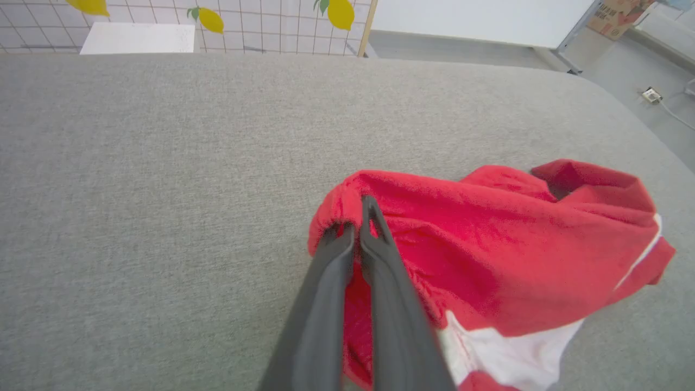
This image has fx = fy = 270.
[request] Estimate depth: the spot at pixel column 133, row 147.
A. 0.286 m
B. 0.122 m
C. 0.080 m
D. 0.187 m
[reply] D
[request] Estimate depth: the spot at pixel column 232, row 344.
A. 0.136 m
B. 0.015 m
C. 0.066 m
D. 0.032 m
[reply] A
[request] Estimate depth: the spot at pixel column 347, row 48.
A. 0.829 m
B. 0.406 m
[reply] A
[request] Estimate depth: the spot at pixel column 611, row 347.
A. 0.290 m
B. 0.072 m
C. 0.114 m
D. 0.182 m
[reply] D
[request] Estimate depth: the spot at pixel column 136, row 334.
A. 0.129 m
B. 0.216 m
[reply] A
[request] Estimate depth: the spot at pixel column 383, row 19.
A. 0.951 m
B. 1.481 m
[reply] A
